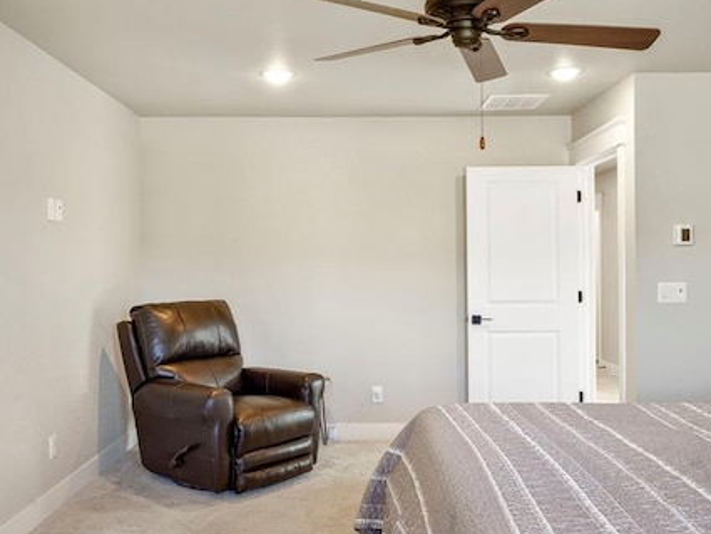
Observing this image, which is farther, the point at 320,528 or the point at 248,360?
the point at 248,360

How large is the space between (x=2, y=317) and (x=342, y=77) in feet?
7.07

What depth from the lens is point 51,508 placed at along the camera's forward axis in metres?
2.81

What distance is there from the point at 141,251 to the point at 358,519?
2.81m

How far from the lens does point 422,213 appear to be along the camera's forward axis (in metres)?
4.22

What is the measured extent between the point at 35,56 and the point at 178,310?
1.57 metres

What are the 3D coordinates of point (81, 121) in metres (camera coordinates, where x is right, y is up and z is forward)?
(-1.58, 0.84, 3.28)

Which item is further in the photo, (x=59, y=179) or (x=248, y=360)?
(x=248, y=360)

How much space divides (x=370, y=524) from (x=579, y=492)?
3.47 feet

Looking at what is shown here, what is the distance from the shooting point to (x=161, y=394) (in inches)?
123

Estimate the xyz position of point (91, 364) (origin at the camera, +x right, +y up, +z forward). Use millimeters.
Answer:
(-1569, -578, 3340)

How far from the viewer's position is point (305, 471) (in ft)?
10.9

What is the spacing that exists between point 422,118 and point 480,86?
2.57 feet

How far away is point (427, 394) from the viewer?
13.7ft

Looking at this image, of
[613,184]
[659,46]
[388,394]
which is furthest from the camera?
[613,184]

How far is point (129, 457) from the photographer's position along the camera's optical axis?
3.68m

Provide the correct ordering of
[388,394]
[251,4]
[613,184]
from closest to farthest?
[251,4] → [388,394] → [613,184]

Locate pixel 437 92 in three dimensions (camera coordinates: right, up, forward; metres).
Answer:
(0.52, 1.10, 3.62)

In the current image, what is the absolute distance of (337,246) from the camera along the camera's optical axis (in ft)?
13.8

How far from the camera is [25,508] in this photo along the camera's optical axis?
8.56ft

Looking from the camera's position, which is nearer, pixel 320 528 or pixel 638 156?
pixel 320 528

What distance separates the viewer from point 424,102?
384cm

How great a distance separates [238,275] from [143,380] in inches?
45.2
